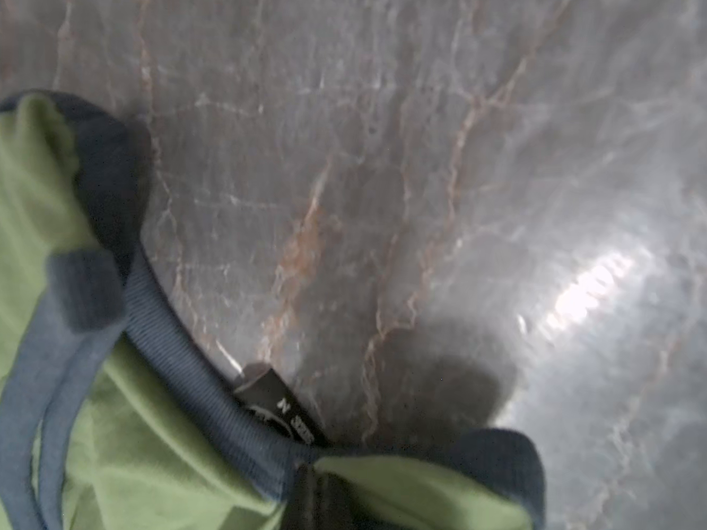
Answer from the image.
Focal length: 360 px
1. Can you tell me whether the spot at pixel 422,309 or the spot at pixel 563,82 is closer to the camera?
spot at pixel 563,82
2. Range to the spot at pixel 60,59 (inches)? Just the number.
3.7
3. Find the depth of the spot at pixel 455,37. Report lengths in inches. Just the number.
3.1
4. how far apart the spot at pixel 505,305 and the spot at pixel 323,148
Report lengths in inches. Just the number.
2.4
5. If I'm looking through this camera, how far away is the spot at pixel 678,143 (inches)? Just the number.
3.1
